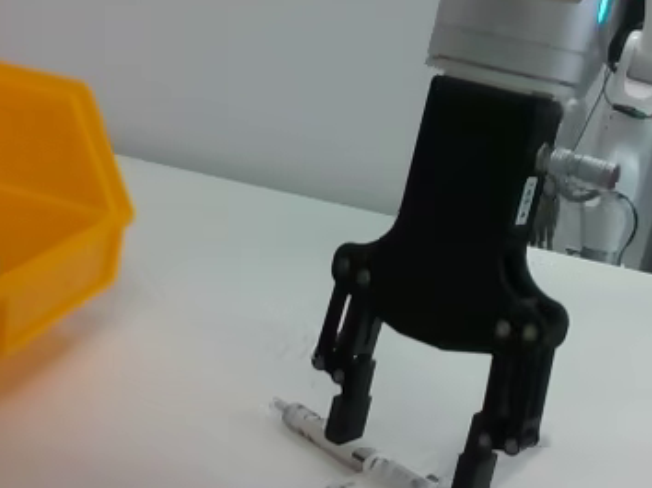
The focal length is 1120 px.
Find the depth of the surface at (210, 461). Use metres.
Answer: 0.47 metres
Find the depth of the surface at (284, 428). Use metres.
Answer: 0.51 metres
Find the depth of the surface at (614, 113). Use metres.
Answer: 1.89 metres
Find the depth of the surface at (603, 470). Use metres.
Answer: 0.53 metres
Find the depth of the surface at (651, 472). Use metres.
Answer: 0.54 metres
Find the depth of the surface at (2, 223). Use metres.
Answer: 0.57 metres
